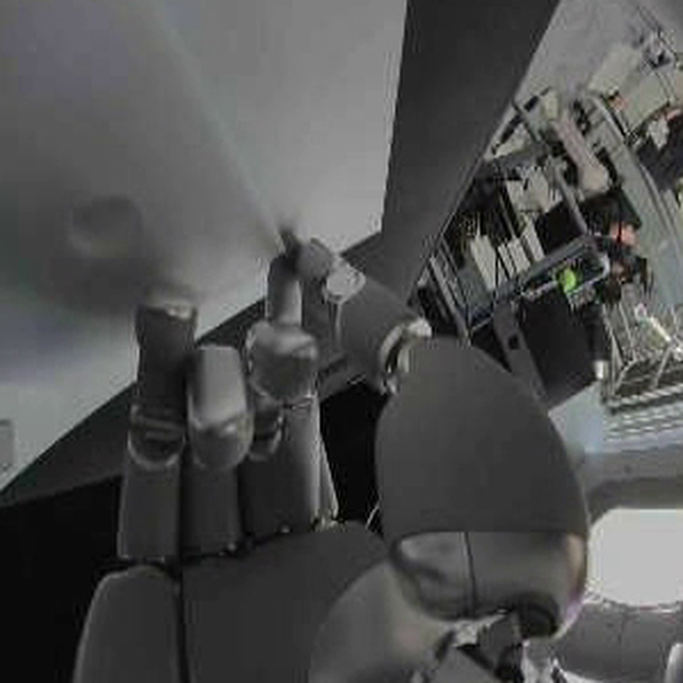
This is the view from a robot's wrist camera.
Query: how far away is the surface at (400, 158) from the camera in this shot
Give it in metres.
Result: 0.122 metres
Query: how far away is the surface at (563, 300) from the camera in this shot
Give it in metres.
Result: 0.973 metres
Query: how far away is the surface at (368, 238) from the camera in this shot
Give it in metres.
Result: 0.179 metres
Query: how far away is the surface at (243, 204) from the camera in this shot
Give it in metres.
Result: 0.092 metres
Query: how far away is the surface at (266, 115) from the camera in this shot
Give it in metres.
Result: 0.068 metres
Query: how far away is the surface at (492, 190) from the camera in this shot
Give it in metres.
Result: 0.938 metres
